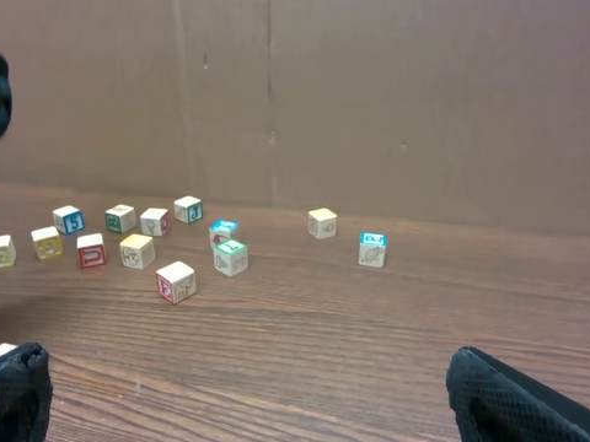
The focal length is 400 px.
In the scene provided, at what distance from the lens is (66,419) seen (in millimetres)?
282

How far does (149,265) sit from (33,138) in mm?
443

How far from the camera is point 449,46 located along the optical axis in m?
0.509

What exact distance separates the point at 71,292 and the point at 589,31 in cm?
65.3

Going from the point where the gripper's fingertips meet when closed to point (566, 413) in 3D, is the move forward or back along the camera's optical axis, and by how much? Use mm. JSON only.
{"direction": "back", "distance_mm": 27}

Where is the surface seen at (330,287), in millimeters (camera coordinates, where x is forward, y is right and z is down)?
(447, 38, 74)

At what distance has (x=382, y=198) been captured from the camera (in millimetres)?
607

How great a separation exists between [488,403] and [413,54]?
0.514 m

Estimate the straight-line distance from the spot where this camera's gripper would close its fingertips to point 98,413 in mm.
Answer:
263

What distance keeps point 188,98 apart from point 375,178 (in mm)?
309

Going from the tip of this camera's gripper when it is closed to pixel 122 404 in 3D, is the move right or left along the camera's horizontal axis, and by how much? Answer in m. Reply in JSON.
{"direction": "left", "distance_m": 0.125}

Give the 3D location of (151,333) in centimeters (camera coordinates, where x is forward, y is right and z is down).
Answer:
(37.0, -13.7, 10.7)

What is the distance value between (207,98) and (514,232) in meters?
0.482

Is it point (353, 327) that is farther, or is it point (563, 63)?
point (563, 63)

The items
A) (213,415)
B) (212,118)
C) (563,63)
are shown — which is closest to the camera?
(213,415)

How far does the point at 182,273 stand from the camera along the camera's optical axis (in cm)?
41.7

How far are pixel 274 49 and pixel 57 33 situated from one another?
1.212 ft

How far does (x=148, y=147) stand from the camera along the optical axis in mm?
656

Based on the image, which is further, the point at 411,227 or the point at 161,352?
the point at 411,227

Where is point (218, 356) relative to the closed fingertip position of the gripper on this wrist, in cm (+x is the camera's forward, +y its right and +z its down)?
(25.3, -5.9, 8.5)

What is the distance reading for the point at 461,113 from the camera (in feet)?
1.765

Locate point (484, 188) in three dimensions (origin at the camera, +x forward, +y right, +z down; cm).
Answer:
(57.3, 26.0, -4.5)

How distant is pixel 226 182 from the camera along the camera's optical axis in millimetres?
650

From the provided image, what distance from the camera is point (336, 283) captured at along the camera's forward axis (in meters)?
0.457

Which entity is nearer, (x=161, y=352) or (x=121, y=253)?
(x=161, y=352)

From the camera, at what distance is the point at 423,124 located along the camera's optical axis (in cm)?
55.2

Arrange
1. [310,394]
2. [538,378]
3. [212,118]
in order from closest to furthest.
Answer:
[310,394] < [538,378] < [212,118]
